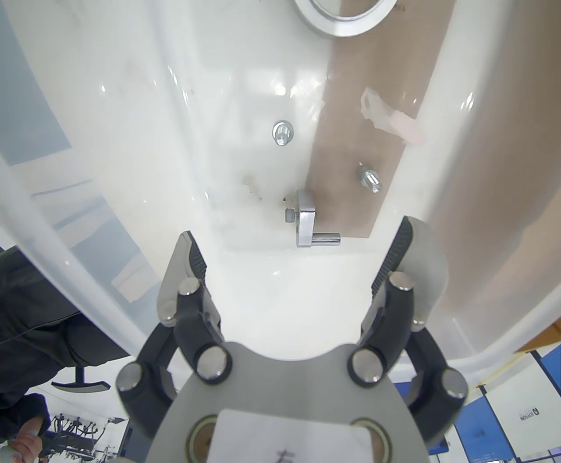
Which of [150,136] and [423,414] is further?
[150,136]

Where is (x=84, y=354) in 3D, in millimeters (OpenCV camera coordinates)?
(-706, 466, 652)

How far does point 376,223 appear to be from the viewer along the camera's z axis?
0.580ft

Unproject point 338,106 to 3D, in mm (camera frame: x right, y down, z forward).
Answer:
(30, -67, 123)

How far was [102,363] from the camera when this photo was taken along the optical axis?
0.70 metres

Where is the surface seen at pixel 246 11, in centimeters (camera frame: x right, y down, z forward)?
(-2.0, -9.9, 9.5)

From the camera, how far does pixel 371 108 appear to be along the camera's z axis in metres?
0.12

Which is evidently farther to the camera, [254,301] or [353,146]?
[254,301]

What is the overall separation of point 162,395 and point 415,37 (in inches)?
7.52

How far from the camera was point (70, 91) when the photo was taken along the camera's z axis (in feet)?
0.34

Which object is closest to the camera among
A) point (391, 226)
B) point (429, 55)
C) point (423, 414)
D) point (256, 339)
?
point (423, 414)

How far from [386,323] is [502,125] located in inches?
5.28

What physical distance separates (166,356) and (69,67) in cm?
15.2

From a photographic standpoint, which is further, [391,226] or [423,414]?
[391,226]

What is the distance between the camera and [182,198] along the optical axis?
0.505ft

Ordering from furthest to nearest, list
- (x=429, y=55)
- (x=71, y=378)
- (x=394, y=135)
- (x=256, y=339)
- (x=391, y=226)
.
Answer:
(x=71, y=378) > (x=256, y=339) > (x=391, y=226) > (x=394, y=135) > (x=429, y=55)

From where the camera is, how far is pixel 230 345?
6.3cm

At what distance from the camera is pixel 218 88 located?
0.11 m

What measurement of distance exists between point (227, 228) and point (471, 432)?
5417 millimetres

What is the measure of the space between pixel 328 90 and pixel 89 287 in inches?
5.54

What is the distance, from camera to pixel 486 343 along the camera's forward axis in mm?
120

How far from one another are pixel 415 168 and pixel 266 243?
127 millimetres

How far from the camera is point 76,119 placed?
0.11m
